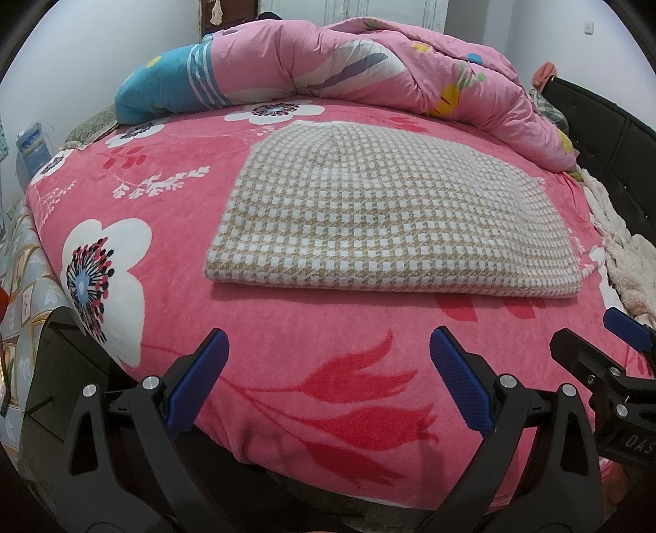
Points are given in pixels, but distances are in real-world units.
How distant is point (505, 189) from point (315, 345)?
0.296 metres

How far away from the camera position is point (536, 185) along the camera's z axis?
0.294 meters

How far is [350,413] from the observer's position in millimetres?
151

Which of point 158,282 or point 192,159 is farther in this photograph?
point 192,159

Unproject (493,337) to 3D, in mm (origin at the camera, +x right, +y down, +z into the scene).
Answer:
(150, 70, 188)

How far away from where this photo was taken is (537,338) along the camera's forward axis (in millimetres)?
183

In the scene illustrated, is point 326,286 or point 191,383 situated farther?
point 326,286

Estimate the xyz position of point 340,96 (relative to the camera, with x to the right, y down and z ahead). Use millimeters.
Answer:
(29, -473, 617)

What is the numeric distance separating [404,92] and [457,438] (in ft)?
2.365

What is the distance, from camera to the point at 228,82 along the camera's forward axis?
510 mm

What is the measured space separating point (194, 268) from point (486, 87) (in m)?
0.797

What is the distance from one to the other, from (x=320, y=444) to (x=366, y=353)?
7.7cm

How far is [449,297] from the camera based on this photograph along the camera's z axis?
215mm

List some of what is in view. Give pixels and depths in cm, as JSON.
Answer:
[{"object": "bunched pink quilt", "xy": [369, 70], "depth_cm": 52.3}, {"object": "beige-and-white checked garment", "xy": [389, 213], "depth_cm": 22.8}, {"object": "pink flowered bedspread", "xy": [328, 345], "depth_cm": 18.1}]

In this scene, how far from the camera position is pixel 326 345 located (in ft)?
0.591

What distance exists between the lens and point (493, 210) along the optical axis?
23.5cm

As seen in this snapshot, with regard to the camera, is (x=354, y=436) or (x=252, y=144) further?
(x=252, y=144)

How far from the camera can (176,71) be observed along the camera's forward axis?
44.1cm
